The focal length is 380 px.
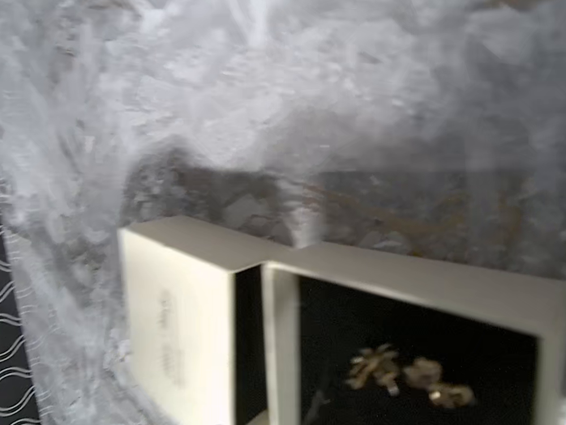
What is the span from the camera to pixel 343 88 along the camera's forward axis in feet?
0.427

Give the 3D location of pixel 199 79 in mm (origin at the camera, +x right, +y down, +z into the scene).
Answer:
(-40, -57, 179)

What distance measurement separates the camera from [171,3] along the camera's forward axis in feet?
0.606

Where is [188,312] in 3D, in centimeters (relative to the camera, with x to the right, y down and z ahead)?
(-3.8, 3.7, 14.7)

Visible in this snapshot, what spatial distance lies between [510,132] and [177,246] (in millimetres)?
117

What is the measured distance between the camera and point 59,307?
1.248 ft

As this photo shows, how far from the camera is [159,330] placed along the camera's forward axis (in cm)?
16.5

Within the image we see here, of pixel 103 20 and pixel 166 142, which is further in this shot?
pixel 103 20

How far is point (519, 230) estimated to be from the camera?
10.2 cm

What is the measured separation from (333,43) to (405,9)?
0.081 ft

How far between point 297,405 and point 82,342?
0.973ft

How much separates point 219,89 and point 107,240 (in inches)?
6.29

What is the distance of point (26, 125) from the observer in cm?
35.9

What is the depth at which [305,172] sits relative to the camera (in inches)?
5.72

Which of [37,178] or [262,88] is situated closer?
[262,88]

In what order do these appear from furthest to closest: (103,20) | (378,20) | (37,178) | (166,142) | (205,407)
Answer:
(37,178) > (103,20) > (166,142) > (205,407) > (378,20)

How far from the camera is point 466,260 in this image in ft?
0.365

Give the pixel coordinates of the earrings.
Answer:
(410, 376)
